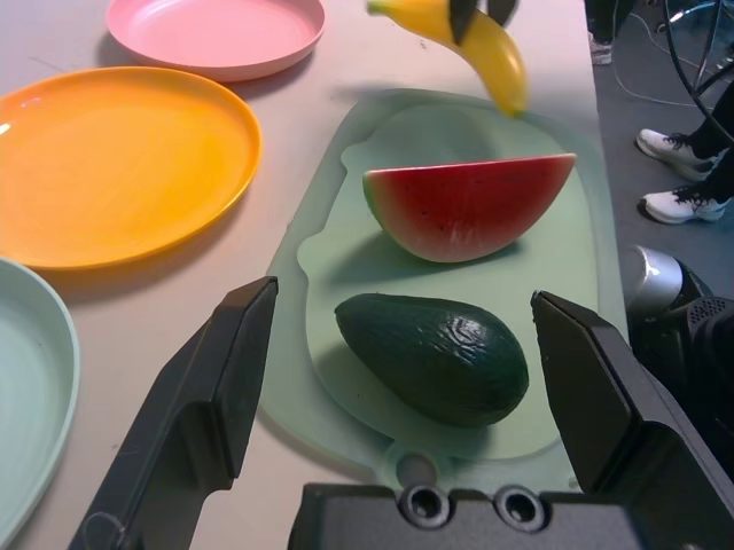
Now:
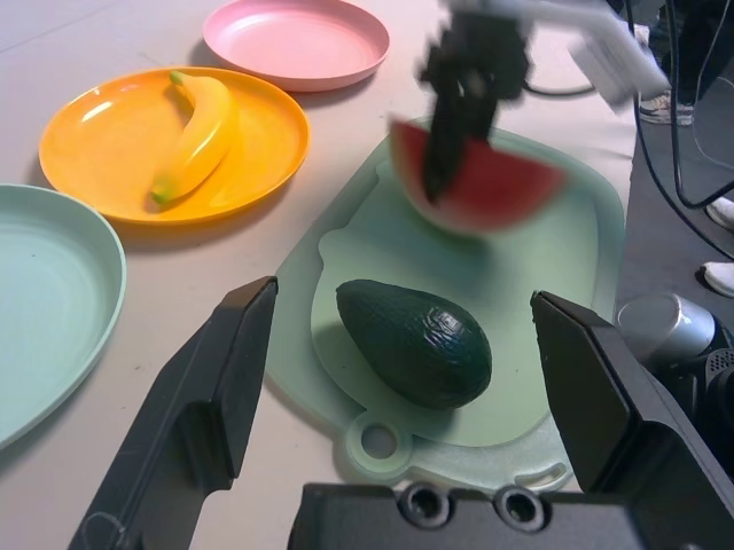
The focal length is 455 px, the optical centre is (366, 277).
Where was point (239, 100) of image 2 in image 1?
[168, 101]
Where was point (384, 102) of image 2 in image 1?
[331, 81]
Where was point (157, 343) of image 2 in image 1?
[133, 410]
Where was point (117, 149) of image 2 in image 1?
[31, 180]
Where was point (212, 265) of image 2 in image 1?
[178, 302]
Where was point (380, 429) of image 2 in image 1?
[414, 458]
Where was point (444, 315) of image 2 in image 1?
[471, 325]
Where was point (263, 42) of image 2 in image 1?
[180, 30]
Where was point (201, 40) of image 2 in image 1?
[106, 34]
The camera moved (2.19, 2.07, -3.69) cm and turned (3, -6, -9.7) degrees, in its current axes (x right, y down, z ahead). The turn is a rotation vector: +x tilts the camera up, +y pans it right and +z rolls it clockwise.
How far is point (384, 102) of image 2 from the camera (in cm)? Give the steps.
Same point in image 1: (331, 81)
Lens distortion: small
With the camera's turn undone = (331, 81) rotated by (-3, 6, 9.7) degrees = (410, 109)
Disparity in x = 410 - 384 = 26 px
Pixels from centre = 410 - 366 = 44 px
Depth = (focal length * move right - pixels from centre * move ahead) / disparity = (455 * 2.19 - 44 * (-3.69)) / 26 = (996.45 - (-162.36)) / 26 = 1158.81 / 26 = 44.6 cm
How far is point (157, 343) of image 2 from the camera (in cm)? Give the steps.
Same point in image 1: (133, 410)
Lens distortion: small
With the camera's turn undone = (133, 410) rotated by (-3, 6, 9.7) degrees = (167, 393)
Disparity in y = 393 - 343 = 50 px
Pixels from centre = 393 - 277 = 116 px
Depth = (focal length * move down - pixels from centre * move ahead) / disparity = (455 * 2.07 - 116 * (-3.69)) / 50 = (941.85 - (-428.04)) / 50 = 1369.89 / 50 = 27.4 cm
